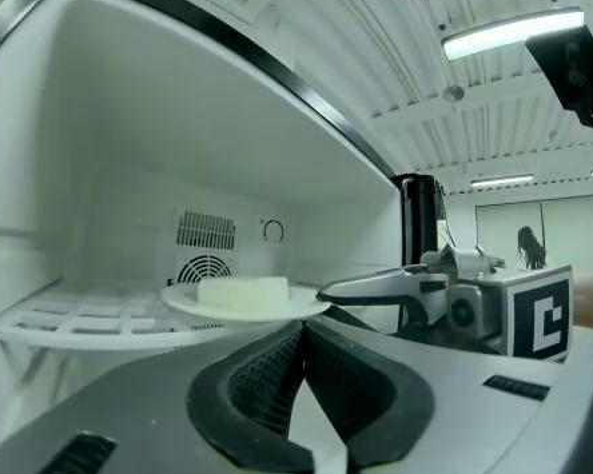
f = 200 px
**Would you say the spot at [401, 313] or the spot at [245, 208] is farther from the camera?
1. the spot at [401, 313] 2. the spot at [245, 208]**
2. the spot at [245, 208]

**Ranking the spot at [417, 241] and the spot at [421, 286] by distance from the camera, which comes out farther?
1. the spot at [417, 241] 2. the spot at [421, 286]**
1. the spot at [417, 241]

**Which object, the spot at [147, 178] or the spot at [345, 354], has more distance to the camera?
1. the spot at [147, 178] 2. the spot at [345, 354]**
1. the spot at [147, 178]

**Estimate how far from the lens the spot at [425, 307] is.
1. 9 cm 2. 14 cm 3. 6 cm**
2. 14 cm

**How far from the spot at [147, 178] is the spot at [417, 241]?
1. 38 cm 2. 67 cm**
1. 38 cm

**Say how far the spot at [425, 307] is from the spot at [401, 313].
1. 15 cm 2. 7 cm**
1. 15 cm

